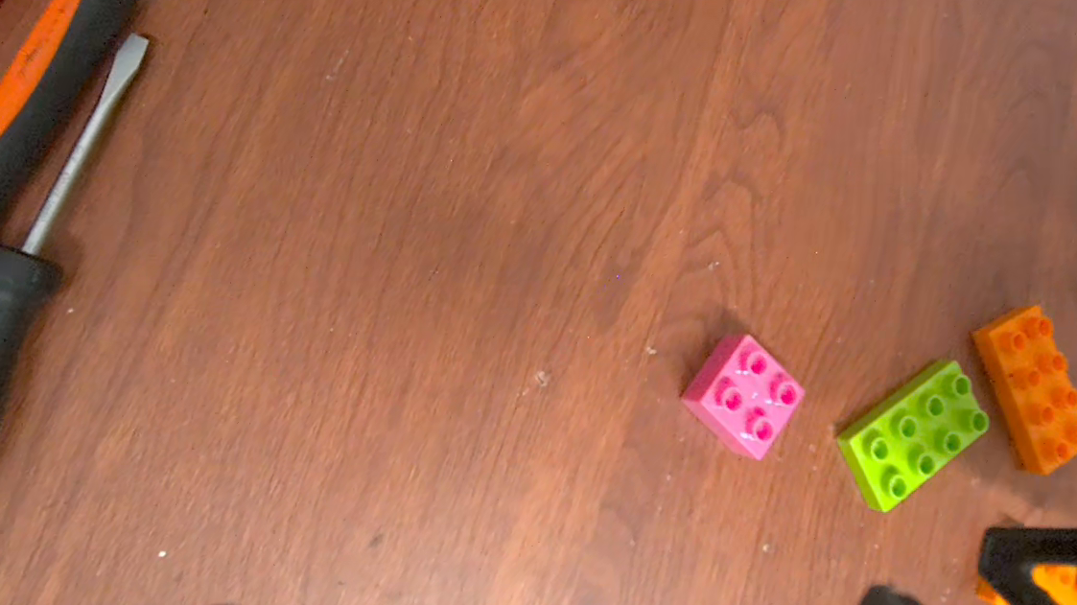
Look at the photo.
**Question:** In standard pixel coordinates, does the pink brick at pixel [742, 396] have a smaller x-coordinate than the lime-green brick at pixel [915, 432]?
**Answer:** yes

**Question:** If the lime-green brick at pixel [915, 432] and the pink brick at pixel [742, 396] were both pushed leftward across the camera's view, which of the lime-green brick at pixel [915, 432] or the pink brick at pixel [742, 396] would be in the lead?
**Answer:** the pink brick

